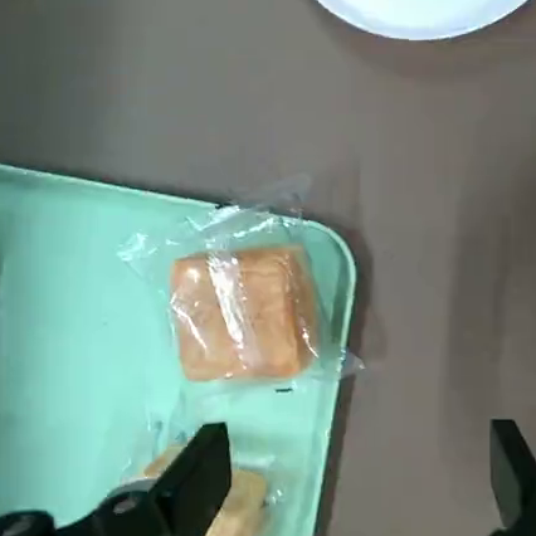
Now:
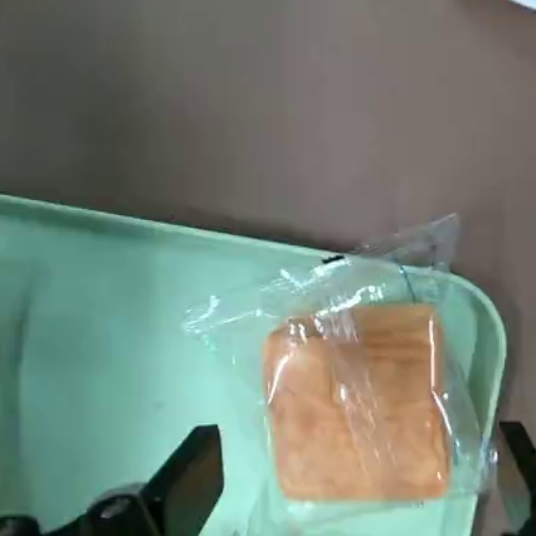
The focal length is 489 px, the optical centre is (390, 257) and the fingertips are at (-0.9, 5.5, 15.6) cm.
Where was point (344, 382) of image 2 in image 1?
[224, 292]
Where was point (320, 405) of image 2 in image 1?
[210, 311]
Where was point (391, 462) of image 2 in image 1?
[258, 350]
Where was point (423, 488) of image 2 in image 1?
[281, 368]
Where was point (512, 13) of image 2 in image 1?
[362, 35]
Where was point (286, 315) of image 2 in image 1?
[187, 247]
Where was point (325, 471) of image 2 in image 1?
[213, 357]
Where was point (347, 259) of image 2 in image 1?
[234, 207]
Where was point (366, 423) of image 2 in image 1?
[241, 322]
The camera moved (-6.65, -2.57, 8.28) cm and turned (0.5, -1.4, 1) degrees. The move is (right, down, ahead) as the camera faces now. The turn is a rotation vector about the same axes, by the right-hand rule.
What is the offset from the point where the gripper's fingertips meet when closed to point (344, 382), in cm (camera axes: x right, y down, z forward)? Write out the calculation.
Match in image 1: (224, 292)
Lens distortion: small
Corrected for the turn = (224, 292) rotated by (-0.5, 1.4, -1) degrees = (238, 299)
Parallax in x = 238 − 344 = -106 px
Pixels from centre = 238 − 390 = -152 px
Depth = (focal length × move right − pixels from centre × move ahead) ÷ parallax = (489 × (-6.65) − (-152) × 8.28) ÷ (-106) = (-3251.85 − (-1258.56)) ÷ (-106) = -1993.29 ÷ (-106) = 18.8 cm
Right of the camera = (x − centre x) × depth ÷ focal length = (344 − 390) × 18.8 ÷ 489 = -1.8 cm
Down from the camera = (y − centre y) × depth ÷ focal length = (382 − 257) × 18.8 ÷ 489 = 4.8 cm
From the fingertips = (right, down, depth) − fingertips = (-1.8, 4.8, 18.8) − (-0.9, 5.5, 15.6) = (-0.9, -0.7, 3.2) cm
Between the fingers? no
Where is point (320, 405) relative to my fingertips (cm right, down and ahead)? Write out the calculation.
Match in image 1: (210, 311)
Lens distortion: small
Corrected for the turn = (210, 311) rotated by (-0.5, 1.4, -1) degrees = (224, 318)
Parallax in x = 224 − 320 = -96 px
Pixels from centre = 224 − 390 = -166 px
Depth = (focal length × move right − pixels from centre × move ahead) ÷ parallax = (489 × (-6.65) − (-166) × 8.28) ÷ (-96) = (-3251.85 − (-1374.48)) ÷ (-96) = -1877.37 ÷ (-96) = 19.6 cm
Right of the camera = (x − centre x) × depth ÷ focal length = (320 − 390) × 19.6 ÷ 489 = -2.8 cm
Down from the camera = (y − centre y) × depth ÷ focal length = (405 − 257) × 19.6 ÷ 489 = 5.9 cm
From the fingertips = (right, down, depth) − fingertips = (-2.8, 5.9, 19.6) − (-0.9, 5.5, 15.6) = (-1.9, 0.4, 4.0) cm
Between the fingers? no
